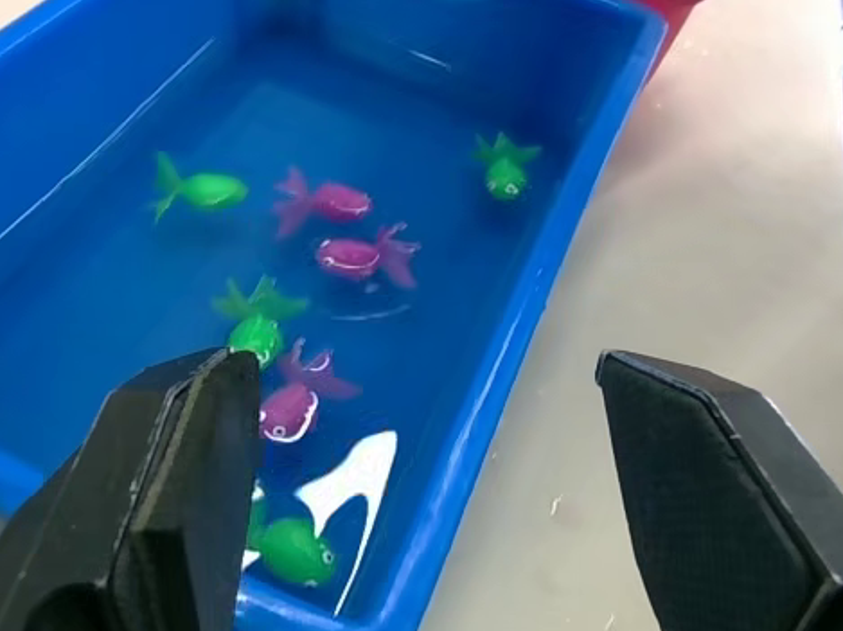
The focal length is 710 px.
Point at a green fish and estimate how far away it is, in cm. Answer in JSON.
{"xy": [505, 159], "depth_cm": 30.9}
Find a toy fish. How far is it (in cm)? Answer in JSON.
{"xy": [349, 257], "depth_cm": 25.9}
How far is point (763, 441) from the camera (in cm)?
6.7
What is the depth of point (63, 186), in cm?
24.9
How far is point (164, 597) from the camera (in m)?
0.06
